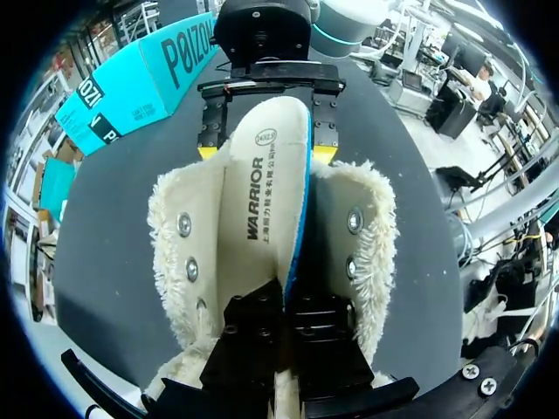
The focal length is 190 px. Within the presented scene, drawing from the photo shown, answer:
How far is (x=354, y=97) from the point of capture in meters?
0.26

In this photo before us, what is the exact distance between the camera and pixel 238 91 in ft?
0.48

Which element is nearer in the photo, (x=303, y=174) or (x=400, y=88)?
(x=303, y=174)

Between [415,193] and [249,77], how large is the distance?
0.22m

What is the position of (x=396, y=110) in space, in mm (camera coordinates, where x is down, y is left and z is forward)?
(-1047, -1123, 1387)

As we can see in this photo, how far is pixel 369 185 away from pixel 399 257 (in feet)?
0.43

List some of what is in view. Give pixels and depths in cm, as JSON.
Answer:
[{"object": "insole", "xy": [263, 193], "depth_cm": 11.5}]

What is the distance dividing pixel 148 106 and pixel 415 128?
6.598 feet

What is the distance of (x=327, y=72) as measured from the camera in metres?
0.12

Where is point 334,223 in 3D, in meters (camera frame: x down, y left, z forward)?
(0.005, -0.026, 0.093)

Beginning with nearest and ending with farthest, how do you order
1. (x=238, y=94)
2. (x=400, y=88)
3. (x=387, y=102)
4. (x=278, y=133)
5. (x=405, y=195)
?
1. (x=278, y=133)
2. (x=238, y=94)
3. (x=405, y=195)
4. (x=387, y=102)
5. (x=400, y=88)

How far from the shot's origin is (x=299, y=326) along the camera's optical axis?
0.07 meters

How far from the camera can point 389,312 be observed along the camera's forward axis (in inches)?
5.28

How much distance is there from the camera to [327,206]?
101 millimetres

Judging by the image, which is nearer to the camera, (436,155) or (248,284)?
(248,284)

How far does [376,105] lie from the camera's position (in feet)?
0.83

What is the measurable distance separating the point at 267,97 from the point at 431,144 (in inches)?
73.56

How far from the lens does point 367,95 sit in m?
0.26
